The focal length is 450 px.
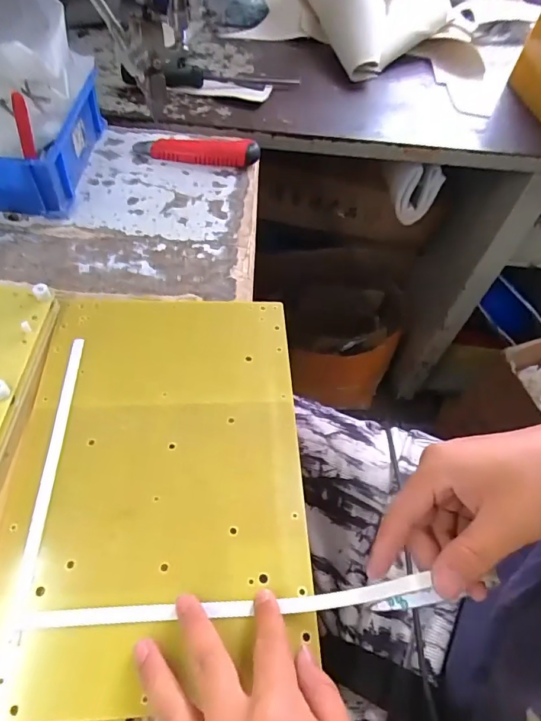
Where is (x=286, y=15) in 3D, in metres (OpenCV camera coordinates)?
(0.026, -0.579, 0.750)

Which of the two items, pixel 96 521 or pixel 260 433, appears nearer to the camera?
pixel 96 521

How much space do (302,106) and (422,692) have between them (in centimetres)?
68.2

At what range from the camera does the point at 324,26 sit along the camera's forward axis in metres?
0.787

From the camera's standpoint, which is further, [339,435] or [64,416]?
[339,435]

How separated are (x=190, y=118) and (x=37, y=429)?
0.461 m

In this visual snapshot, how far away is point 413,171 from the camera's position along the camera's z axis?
0.672 metres

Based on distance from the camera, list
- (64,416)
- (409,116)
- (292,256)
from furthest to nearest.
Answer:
(292,256)
(409,116)
(64,416)

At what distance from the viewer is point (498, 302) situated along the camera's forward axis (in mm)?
902

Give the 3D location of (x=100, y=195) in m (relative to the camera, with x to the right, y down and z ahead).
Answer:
(-0.184, -0.178, 0.483)

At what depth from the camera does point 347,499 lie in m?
0.454

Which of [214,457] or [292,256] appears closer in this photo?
[214,457]

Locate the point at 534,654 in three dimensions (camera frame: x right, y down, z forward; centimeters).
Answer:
(14.5, 16.1, 24.5)

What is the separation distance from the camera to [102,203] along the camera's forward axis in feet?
1.563

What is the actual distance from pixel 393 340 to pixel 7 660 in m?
0.949

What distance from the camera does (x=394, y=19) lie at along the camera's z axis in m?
0.811

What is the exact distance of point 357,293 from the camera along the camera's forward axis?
110.3 centimetres

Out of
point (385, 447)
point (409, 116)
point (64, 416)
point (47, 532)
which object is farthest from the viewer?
point (409, 116)

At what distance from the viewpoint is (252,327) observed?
398 millimetres

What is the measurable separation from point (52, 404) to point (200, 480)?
12.8cm

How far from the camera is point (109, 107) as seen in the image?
0.590 m

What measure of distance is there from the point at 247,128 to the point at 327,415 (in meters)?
0.393

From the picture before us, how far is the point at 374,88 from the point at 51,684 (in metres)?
0.809
